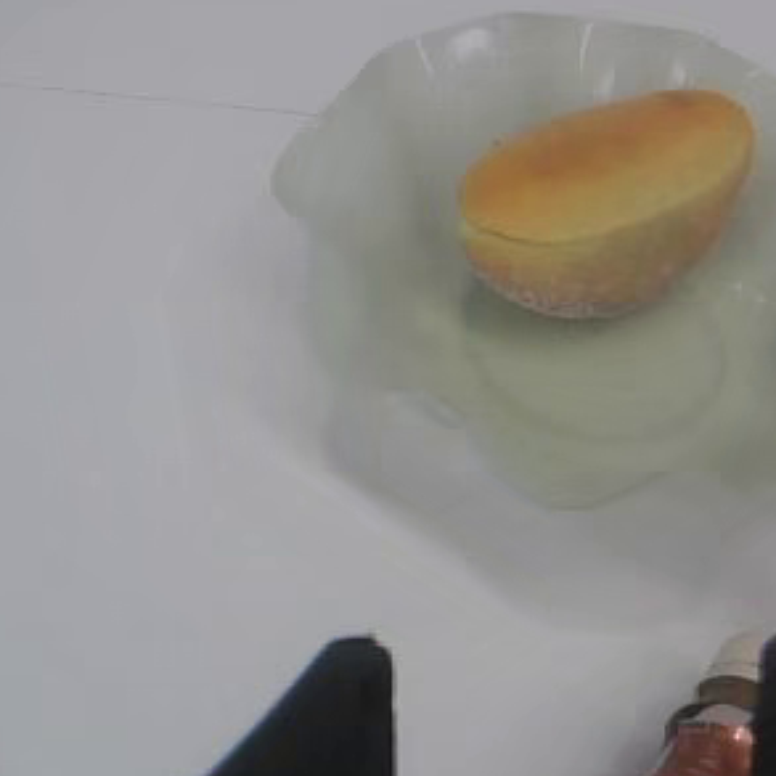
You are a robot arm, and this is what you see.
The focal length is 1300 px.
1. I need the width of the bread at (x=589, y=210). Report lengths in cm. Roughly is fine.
7 centimeters, roughly.
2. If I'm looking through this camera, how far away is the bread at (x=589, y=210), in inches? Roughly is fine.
About 16 inches from the camera.
